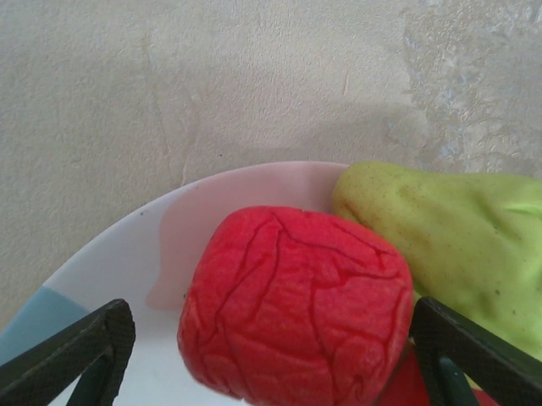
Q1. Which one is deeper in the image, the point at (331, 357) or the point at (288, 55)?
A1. The point at (288, 55).

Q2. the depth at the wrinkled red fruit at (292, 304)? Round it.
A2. Roughly 7 cm.

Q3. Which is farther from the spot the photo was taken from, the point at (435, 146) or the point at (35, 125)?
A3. The point at (435, 146).

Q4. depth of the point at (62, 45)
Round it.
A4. Roughly 12 cm.

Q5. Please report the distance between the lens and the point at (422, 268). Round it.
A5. Roughly 10 cm.

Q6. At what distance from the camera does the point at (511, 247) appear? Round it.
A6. Roughly 9 cm.

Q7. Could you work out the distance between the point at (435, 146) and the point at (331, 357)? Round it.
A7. Roughly 13 cm.

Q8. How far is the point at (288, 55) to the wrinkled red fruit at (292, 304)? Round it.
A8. Roughly 11 cm.

